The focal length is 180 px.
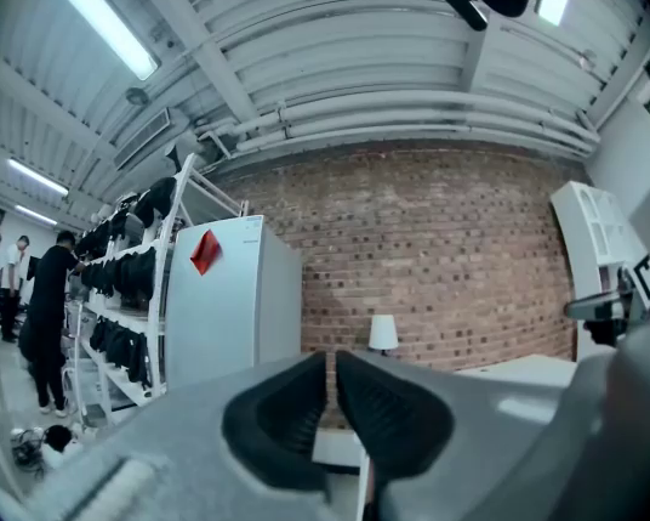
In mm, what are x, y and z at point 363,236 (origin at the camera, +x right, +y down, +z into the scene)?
(258, -164, 1216)

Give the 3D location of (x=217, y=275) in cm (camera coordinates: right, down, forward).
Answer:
(-42.5, 5.8, 66.3)

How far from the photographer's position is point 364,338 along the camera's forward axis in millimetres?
1056

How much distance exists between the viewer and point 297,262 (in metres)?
1.101

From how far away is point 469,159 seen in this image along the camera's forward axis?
3.865ft

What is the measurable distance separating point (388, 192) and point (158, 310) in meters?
1.555

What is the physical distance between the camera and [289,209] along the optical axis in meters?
1.399

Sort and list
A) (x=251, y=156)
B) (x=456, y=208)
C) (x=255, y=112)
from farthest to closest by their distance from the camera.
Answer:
(x=251, y=156), (x=255, y=112), (x=456, y=208)

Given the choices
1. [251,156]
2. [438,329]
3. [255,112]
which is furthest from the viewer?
[251,156]

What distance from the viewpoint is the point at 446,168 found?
3.947 ft

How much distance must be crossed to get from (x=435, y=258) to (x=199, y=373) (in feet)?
4.590

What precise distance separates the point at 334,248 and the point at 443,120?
55.66 inches

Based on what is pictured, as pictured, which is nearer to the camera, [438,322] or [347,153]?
[438,322]

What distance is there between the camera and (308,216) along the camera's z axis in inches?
52.83

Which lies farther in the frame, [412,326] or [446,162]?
[446,162]

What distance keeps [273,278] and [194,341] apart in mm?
433

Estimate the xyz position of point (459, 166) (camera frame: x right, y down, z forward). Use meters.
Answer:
(1.071, -0.745, 1.185)

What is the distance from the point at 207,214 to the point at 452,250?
1790mm

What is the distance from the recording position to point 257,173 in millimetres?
1590

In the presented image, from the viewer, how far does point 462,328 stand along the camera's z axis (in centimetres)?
93.8

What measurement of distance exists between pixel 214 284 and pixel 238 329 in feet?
0.686

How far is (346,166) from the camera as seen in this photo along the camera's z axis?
4.552 feet
